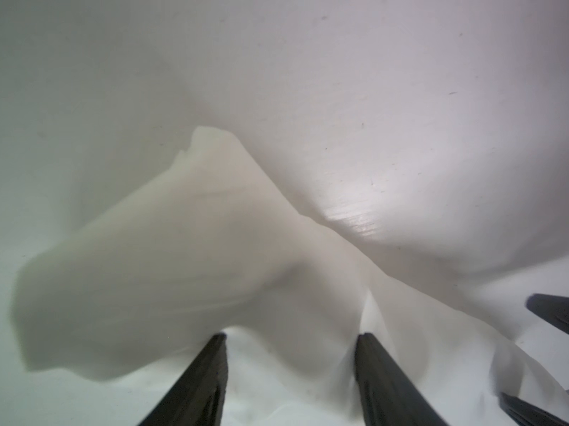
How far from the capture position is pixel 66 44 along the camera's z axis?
9.0 centimetres

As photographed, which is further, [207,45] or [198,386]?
[207,45]

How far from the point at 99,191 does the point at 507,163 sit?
21.2 centimetres

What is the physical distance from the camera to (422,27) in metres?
0.099

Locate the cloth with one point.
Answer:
(164, 265)

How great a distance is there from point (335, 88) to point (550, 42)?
0.109 meters

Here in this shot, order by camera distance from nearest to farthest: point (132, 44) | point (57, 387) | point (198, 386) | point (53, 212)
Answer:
point (198, 386)
point (132, 44)
point (53, 212)
point (57, 387)

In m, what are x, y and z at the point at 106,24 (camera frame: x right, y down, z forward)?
(-0.064, -0.064, 0.088)

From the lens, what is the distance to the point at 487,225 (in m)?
0.147

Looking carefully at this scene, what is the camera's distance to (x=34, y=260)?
0.121 m

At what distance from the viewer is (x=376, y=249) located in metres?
0.142

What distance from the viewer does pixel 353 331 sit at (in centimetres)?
10.1

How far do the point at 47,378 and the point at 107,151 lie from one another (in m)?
0.142

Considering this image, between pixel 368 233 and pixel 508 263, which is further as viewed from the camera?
pixel 508 263

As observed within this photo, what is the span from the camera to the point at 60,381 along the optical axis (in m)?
0.152

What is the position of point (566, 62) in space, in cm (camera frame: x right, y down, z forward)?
(14.3, -7.2, 11.3)

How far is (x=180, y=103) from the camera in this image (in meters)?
0.100

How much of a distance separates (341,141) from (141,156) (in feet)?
0.296
